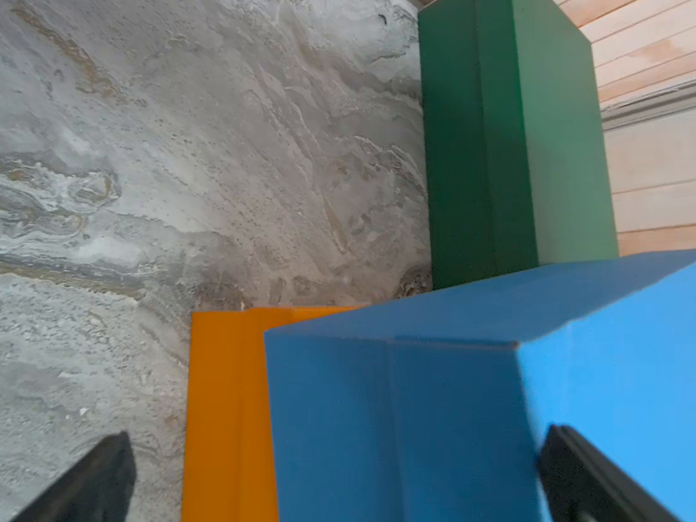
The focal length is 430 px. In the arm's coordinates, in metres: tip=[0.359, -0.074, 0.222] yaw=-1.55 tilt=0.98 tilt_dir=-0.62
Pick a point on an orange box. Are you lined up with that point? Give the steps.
Orange box: at (228, 519)
Where the gripper would land if it went straight down: (100, 375)
Offset right in the image ≈ 0.055 m
Offset up in the image ≈ -0.065 m
Image right, in the arm's axes = (cos(yaw), sin(yaw)) = (cos(-1.55), sin(-1.55)) = (0.021, -1.000)
Image up, in the arm's axes = (-sin(yaw), cos(yaw)) = (1.000, 0.021)
Move = offset right × image right + offset up × image up = 0.055 × (0.021, -1.000) + (-0.065) × (1.000, 0.021) = (-0.064, -0.056) m
Target = tip + move = (0.359, -0.074) + (-0.064, -0.056) = (0.295, -0.130) m
Distance to move = √((-0.064)² + (-0.056)²) = 0.085 m
Lined up (within 0.02 m)? 0.085 ≥ 0.02, so no
